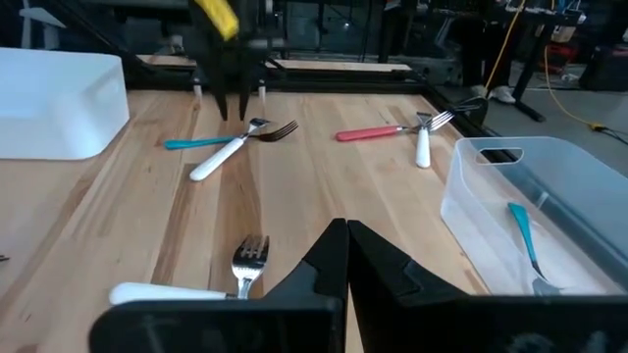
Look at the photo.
[request] Is it the case that the white-handled fork at [228, 155] is closer to the camera than the spot at [82, 210]? Yes or no?
[reply] no
[request] What's the camera depth reading for the teal-handled fork at [201, 142]? Give it in centimeters.
[reply] 41.4 cm
[request] Depth-wise, how much farther is the spot at [401, 199] than the spot at [84, 255]? Give it in centimeters.
[reply] 9.9 cm
[request] What's the z-distance of the spot at [552, 131] from the camera? Give it in centimeters.
[reply] 263.1 cm
[request] Depth reading at the spot at [467, 275]? Give it in centimeters.
[reply] 28.6 cm
[request] Please tell me the depth of the spot at [401, 262] as seen from the camera. Give it in centimeters.
[reply] 7.2 cm
[request] the depth at the spot at [508, 250]? Give it in centimeters.
[reply] 25.6 cm
[request] What's the spatial distance between the teal-handled fork at [201, 142] and the spot at [84, 255]? Give it in centimeters.
[reply] 19.1 cm
